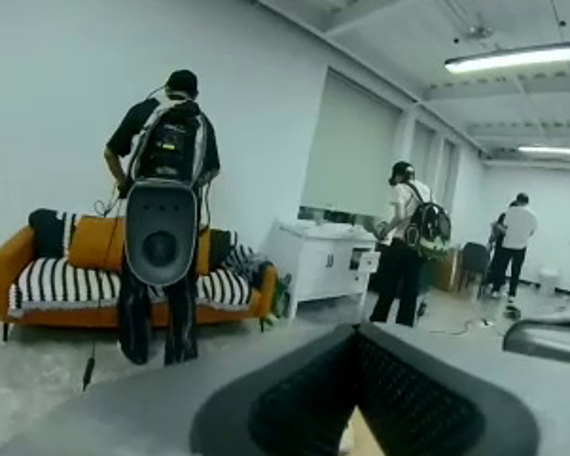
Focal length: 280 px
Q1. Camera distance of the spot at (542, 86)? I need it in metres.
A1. 2.012 metres

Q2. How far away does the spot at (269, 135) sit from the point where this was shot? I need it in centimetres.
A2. 255.5 centimetres

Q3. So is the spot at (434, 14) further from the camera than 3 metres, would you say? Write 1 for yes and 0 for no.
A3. 0

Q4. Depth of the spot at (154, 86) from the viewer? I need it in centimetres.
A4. 198.3 centimetres

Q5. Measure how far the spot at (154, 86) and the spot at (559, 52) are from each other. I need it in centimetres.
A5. 309.3 centimetres

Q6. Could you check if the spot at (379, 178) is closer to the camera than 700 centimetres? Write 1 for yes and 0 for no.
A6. 1

